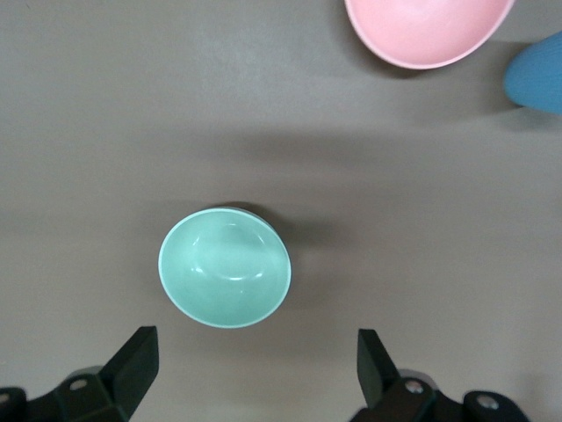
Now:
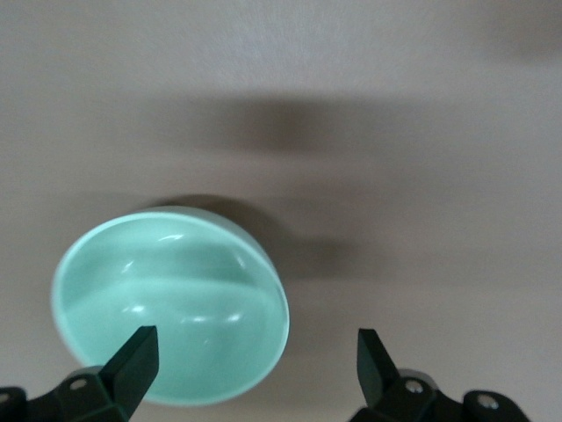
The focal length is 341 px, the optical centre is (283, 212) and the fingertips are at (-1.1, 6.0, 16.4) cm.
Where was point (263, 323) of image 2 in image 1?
[276, 277]
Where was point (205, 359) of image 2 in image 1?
[240, 300]
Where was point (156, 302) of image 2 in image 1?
[210, 266]
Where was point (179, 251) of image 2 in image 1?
[225, 235]
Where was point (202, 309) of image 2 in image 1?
[239, 271]
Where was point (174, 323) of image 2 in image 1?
[222, 279]
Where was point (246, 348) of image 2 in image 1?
[266, 293]
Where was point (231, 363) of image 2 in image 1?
[257, 302]
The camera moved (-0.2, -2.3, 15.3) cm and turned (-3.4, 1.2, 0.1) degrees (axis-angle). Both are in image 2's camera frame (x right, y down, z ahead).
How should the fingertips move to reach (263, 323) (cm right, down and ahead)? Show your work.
In image 1: (276, 277)
Lens distortion: small
With the camera's turn undone = (276, 277) rotated by (3.4, -1.2, -0.1) degrees = (269, 256)
Shift in y = 256 - 323 = -67 px
Pixels from centre = 256 - 212 = 44 px
Depth = (focal length * move down - pixels from centre * move ahead) / shift = (341 * (-2.3) - 44 * 15.3) / (-67) = (-784.3 - 673.2) / (-67) = -1457.5 / (-67) = 21.8 cm
Right of the camera = (x - centre x) * depth / focal length = (263 - 283) * 21.8 / 341 = -1.3 cm
Down from the camera = (y - centre y) * depth / focal length = (323 - 212) * 21.8 / 341 = 7.1 cm
Offset = (right, down, depth) - fingertips = (-1.3, 7.1, 21.8) - (-1.1, 6.0, 16.4) = (-0.2, 1.1, 5.4) cm
Would closing now pinch that exact spot? no
